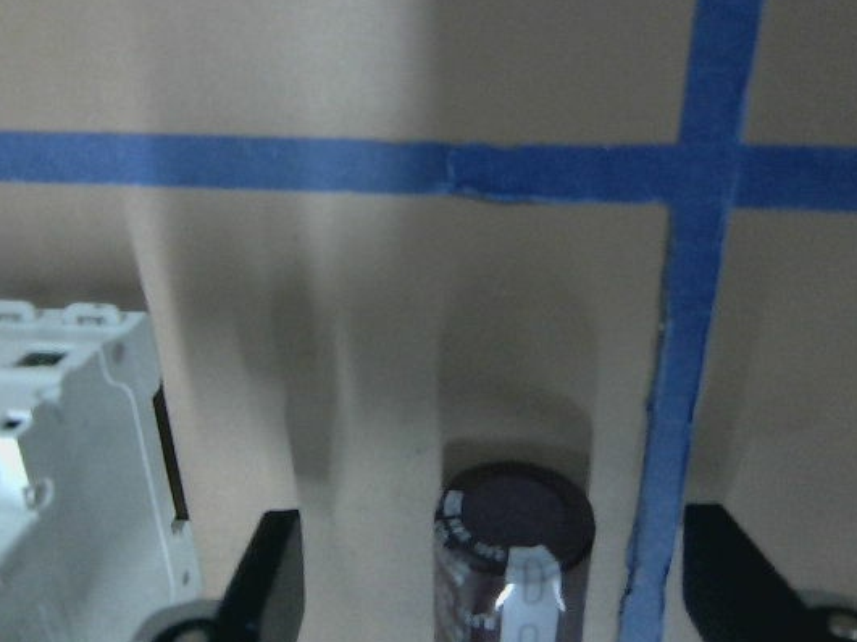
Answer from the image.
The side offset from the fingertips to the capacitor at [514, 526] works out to 0.1 inches to the right.
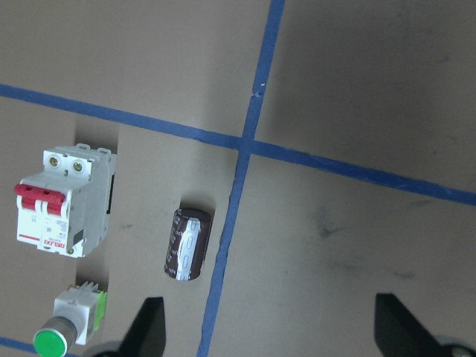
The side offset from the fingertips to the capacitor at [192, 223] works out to 1.9 inches to the left.
